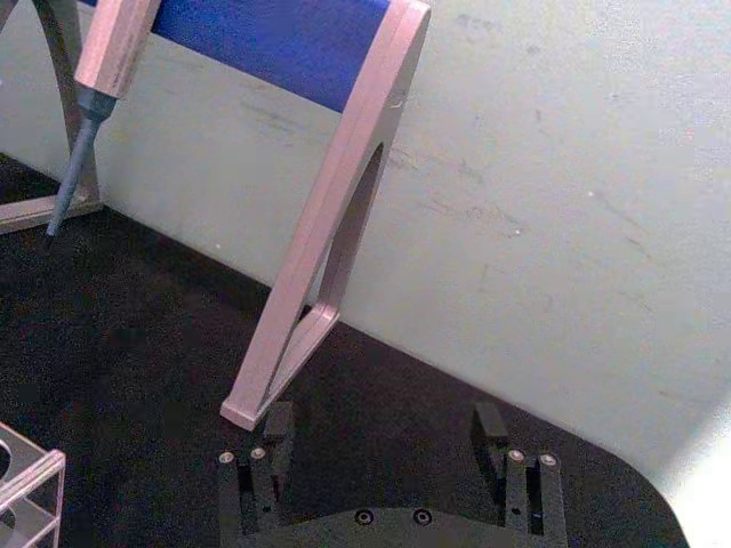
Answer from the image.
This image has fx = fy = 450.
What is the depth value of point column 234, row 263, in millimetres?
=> It's 472 millimetres away.
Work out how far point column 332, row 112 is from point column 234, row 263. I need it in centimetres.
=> Approximately 18.7 centimetres.
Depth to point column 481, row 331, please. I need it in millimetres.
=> The camera is 420 millimetres from point column 481, row 331.
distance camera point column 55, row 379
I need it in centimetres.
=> I'd estimate 27.9 centimetres.
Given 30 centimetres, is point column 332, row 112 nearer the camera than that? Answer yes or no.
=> no
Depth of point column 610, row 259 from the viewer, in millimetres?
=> Point column 610, row 259 sits about 370 millimetres away.
